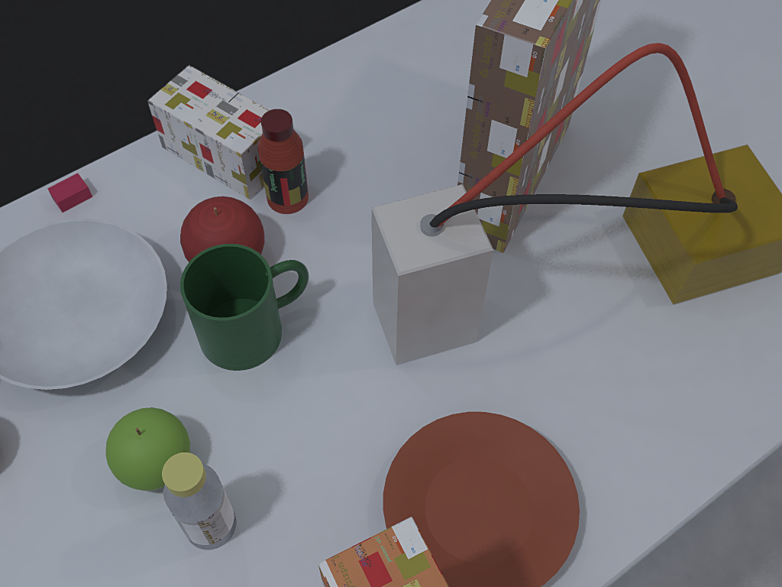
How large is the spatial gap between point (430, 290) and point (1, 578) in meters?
0.43

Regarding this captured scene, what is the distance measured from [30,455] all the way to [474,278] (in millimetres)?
424

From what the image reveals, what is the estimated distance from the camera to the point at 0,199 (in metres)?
1.39

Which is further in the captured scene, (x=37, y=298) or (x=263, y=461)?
(x=37, y=298)

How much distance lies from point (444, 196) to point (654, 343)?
0.881 ft

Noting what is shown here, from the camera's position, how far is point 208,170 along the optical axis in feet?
3.14

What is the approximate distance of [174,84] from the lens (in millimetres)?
936

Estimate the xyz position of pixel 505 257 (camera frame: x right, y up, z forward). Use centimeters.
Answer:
(11.7, 3.6, 91.4)

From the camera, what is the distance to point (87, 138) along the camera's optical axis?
55.25 inches

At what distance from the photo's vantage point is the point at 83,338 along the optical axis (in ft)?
2.81

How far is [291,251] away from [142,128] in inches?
26.04

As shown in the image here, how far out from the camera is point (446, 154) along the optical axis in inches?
38.80

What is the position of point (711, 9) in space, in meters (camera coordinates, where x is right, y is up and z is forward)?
(0.397, 0.351, 1.111)

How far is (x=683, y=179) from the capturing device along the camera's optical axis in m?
0.87

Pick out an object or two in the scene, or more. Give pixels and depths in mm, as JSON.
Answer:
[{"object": "bottle", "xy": [282, 163], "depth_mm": 871}, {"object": "plate", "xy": [486, 500], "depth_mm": 776}]

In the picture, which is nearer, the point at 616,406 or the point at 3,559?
the point at 3,559

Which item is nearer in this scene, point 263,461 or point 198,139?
point 263,461

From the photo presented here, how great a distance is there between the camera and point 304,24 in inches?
59.60
